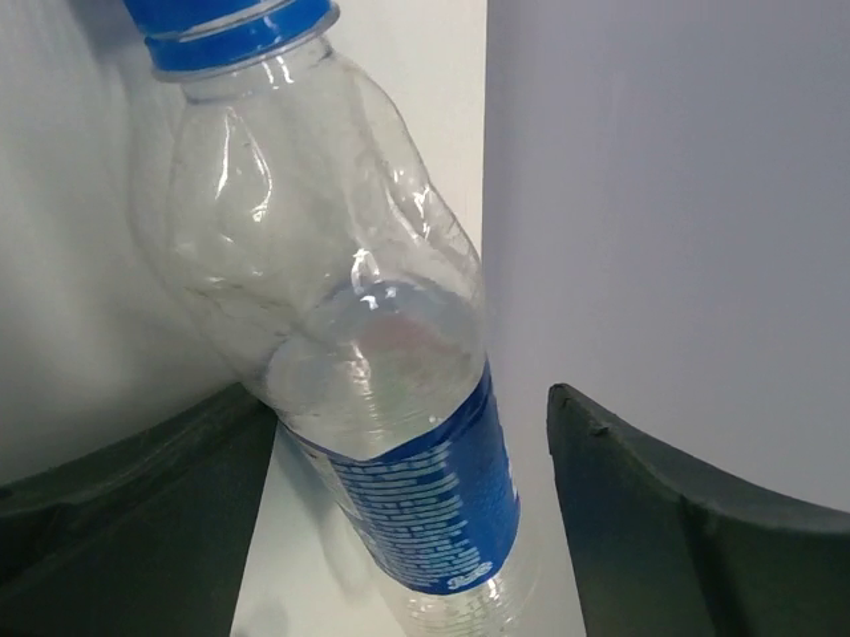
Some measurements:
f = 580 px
Input: Camera-to-cap range, in millimeters?
Output: 81 mm
Input: Which way, and how far, should the hand shift sideways to be centered on the cap, in millimeters?
Output: 26 mm left
